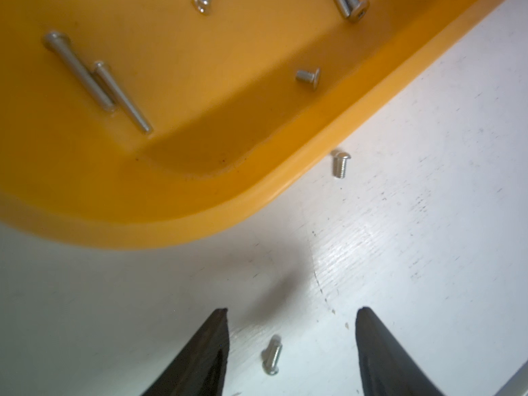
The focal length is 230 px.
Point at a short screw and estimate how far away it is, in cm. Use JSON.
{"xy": [342, 157], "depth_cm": 12.7}
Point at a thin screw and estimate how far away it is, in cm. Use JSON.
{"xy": [272, 352], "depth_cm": 12.2}
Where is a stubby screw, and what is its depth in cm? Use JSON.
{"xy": [358, 5], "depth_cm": 12.6}
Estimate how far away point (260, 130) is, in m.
0.12
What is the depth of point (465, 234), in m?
0.15
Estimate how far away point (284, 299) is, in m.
0.12
